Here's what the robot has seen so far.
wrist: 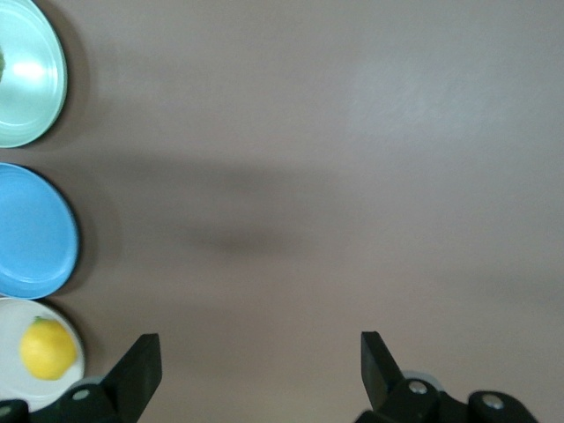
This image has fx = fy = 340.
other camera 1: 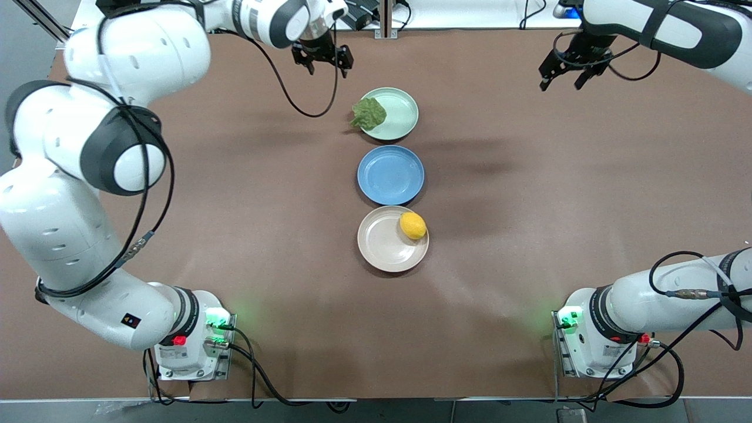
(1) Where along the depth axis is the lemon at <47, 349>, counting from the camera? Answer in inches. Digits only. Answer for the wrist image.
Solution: 18.4
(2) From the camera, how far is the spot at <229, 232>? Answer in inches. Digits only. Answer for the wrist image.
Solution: 17.7
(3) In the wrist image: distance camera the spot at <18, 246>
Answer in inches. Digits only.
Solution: 19.4
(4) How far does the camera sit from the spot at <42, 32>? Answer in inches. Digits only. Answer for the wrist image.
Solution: 16.3
